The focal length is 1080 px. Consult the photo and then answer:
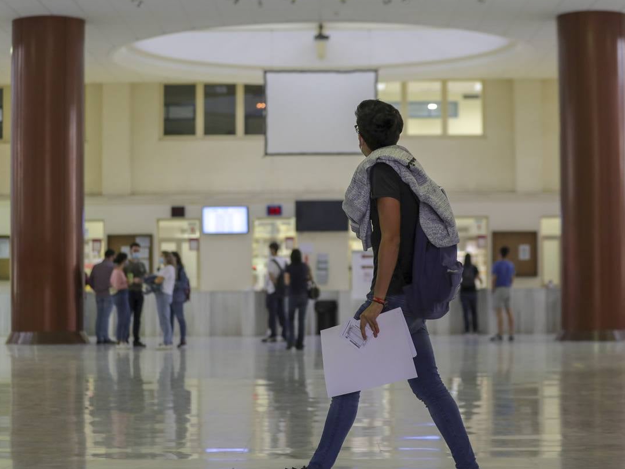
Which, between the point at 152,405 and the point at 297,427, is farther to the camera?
the point at 152,405

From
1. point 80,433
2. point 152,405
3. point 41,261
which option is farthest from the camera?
point 41,261

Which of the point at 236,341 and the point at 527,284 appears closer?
the point at 236,341

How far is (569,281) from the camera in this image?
17510 millimetres

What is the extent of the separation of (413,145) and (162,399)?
16.9m

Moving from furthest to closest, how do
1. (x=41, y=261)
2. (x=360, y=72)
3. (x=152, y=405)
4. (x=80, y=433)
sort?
(x=360, y=72) → (x=41, y=261) → (x=152, y=405) → (x=80, y=433)

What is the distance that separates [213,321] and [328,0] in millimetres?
7001

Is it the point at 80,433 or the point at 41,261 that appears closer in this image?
the point at 80,433

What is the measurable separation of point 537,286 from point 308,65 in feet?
22.8

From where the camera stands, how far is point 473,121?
24.4m

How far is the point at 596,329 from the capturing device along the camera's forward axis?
17.2 meters

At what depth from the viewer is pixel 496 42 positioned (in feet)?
71.6

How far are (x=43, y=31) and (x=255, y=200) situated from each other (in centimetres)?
759

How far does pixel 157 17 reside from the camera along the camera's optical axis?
17925 mm

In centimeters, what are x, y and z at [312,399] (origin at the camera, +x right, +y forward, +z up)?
(0, 783, -120)

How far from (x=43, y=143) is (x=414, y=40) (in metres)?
9.27

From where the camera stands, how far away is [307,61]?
2388 centimetres

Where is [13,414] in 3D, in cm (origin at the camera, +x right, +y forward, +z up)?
(-192, 690, -115)

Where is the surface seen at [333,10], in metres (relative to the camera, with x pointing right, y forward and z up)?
(0.33, 17.67, 3.65)

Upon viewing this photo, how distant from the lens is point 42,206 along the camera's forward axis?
55.5 ft

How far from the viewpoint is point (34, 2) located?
16.6 m

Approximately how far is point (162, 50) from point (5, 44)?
150 inches

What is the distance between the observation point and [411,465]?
473cm
